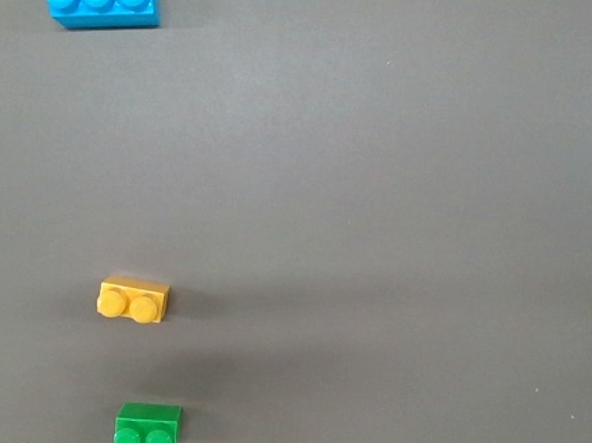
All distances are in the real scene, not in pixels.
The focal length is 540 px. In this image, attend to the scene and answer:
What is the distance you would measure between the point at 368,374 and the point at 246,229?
0.676 ft

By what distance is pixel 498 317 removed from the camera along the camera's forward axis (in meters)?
0.59

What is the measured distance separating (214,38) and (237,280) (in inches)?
9.58

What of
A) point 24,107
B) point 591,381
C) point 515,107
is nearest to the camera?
point 24,107

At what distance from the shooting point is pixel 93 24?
1.667 feet

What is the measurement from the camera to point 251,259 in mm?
557

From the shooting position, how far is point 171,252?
21.57 inches

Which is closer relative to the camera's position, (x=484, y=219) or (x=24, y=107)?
(x=24, y=107)

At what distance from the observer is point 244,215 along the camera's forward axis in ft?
1.81

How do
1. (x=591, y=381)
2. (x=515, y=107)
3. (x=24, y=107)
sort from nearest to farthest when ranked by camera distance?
(x=24, y=107) < (x=515, y=107) < (x=591, y=381)

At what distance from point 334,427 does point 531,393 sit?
219 millimetres

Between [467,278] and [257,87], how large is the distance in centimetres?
29.5

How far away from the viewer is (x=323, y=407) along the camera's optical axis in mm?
580

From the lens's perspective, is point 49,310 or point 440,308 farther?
point 440,308

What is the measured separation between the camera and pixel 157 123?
535mm

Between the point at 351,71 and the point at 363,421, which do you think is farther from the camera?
the point at 363,421

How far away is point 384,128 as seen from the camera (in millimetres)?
557

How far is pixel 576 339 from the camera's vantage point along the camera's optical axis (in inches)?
23.58

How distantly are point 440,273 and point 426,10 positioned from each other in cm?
26.3

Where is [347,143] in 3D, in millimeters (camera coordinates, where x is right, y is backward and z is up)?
(50, -555, 78)

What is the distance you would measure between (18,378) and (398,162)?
1.519 feet

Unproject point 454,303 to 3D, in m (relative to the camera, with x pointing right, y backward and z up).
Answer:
(0.166, -0.582, -0.088)

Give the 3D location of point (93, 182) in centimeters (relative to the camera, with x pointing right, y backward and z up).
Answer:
(-20.6, -53.3, 4.0)
